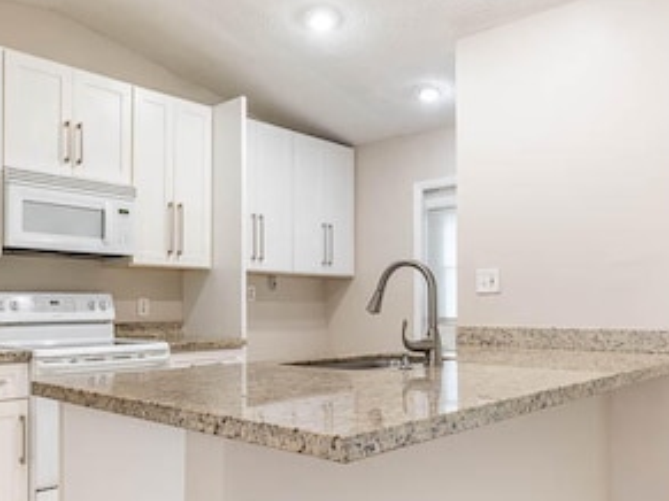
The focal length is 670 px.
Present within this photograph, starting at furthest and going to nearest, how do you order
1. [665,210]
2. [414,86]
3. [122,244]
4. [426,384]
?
[414,86]
[122,244]
[665,210]
[426,384]

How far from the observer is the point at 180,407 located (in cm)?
111

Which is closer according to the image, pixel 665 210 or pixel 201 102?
pixel 665 210

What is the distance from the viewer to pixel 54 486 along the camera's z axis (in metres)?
2.82

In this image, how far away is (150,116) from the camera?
3696mm

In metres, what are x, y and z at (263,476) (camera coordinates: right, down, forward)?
(-0.15, 0.45, 1.31)

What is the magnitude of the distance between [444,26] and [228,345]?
2.00 meters

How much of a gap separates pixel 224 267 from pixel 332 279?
134 centimetres

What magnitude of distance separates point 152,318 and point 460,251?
74.5 inches

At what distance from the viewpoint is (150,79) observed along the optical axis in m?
4.12

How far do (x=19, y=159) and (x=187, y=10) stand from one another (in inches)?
46.4

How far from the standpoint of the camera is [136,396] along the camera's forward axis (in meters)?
1.24

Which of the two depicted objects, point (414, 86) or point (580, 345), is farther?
point (414, 86)

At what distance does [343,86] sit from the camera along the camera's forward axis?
4193mm

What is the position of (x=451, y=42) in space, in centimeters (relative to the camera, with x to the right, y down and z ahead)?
(57, -104, 359)

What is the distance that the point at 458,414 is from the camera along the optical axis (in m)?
1.16

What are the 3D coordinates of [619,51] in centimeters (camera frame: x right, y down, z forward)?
(115, -81, 302)

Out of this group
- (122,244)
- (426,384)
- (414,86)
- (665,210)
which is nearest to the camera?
(426,384)

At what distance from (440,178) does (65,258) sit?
8.19 feet

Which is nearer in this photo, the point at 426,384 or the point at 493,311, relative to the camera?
the point at 426,384

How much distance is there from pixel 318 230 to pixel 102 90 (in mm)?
1847

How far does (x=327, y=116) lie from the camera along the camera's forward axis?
463 centimetres

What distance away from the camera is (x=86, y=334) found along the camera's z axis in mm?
3439
